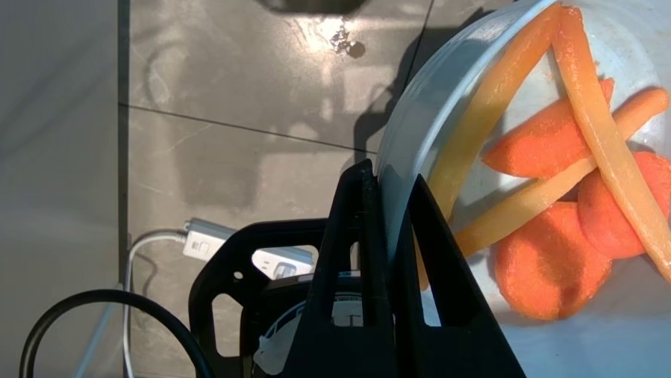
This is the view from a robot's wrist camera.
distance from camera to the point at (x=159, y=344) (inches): 37
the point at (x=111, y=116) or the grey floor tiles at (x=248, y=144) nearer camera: point at (x=111, y=116)
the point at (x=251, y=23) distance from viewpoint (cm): 63
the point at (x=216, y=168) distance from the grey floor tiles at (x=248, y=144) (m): 0.07
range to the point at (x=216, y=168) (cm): 74
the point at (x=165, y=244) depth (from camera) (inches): 32
